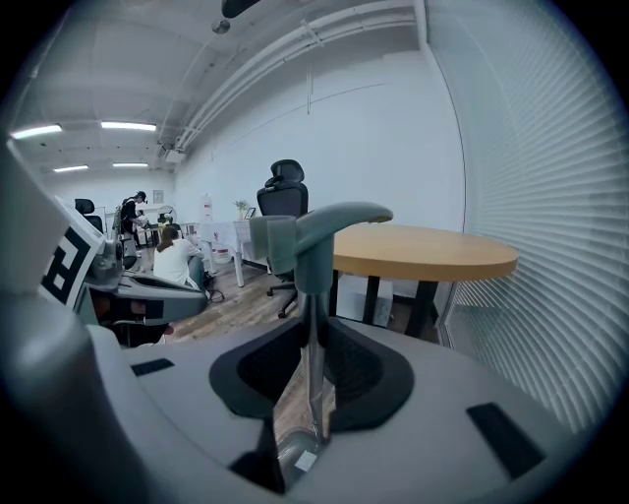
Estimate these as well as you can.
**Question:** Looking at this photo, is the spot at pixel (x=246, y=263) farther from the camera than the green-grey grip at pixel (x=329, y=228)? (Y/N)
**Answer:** Y.

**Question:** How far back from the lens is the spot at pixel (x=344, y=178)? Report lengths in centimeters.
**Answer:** Roughly 121.5cm from the viewpoint.

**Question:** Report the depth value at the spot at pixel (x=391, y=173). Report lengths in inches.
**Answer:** Estimated at 38.9in.

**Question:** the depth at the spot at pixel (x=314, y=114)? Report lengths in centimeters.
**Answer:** Approximately 125.1cm.

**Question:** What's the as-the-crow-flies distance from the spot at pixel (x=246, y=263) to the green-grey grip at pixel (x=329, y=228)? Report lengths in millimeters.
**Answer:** Roughly 2580mm in a straight line.

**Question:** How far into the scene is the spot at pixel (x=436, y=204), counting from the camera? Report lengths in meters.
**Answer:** The camera is 0.847m from the spot at pixel (x=436, y=204).

